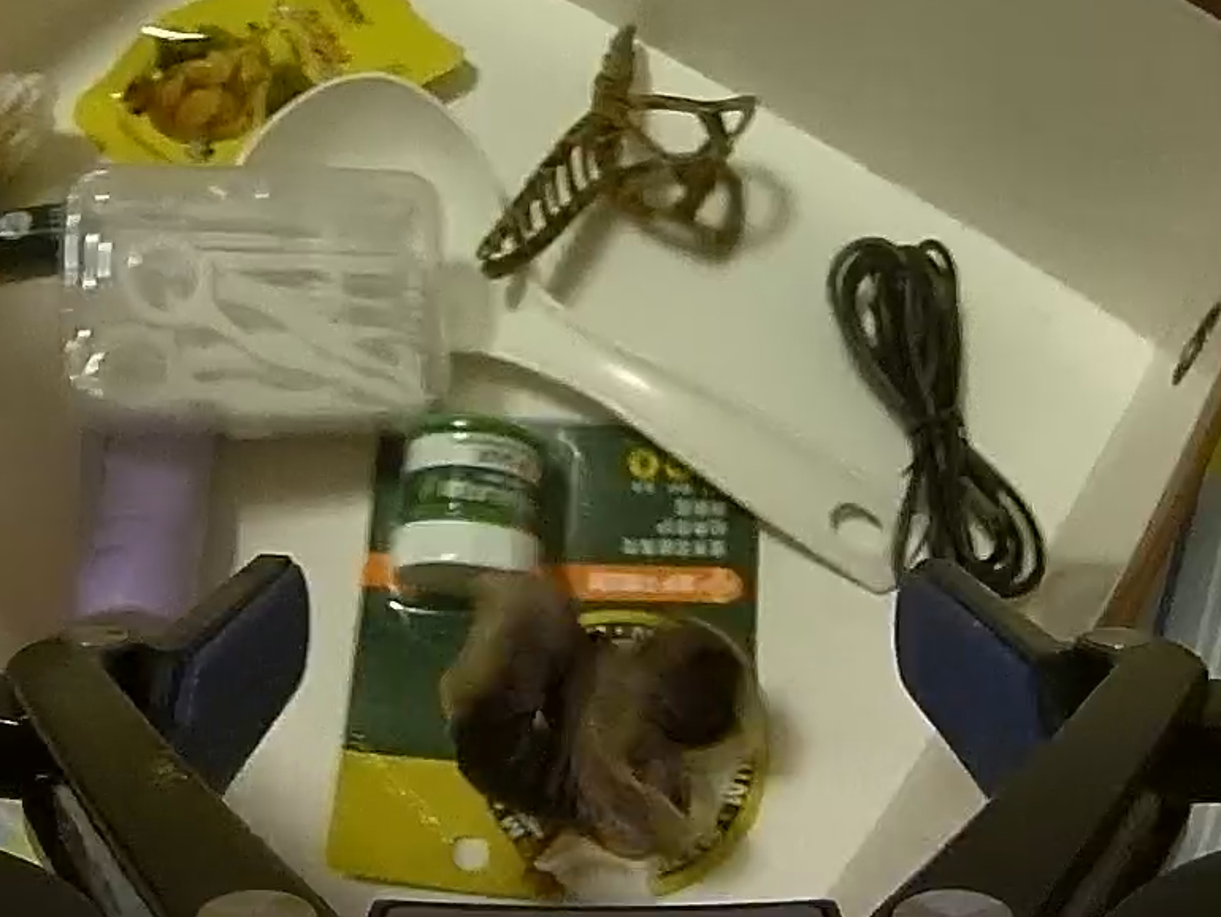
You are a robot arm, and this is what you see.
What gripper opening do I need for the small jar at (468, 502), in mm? 30 mm.
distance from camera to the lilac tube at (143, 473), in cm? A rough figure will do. 25 cm.
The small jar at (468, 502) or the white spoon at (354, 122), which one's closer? The small jar.
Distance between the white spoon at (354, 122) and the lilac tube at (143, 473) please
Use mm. 105 mm.
